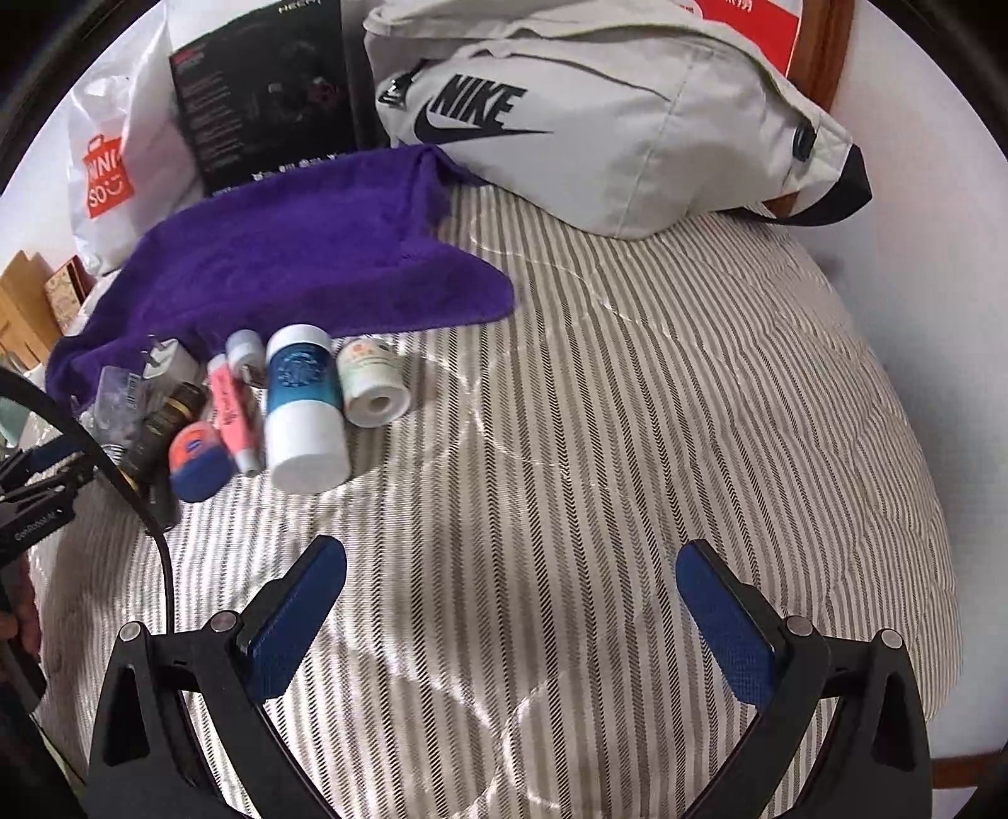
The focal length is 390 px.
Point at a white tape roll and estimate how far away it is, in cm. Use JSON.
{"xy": [376, 396], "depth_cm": 15.9}
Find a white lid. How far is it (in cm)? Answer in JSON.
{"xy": [299, 334], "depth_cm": 16.0}
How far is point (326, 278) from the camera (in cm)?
17.0
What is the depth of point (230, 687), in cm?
4.4
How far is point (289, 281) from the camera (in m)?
0.222
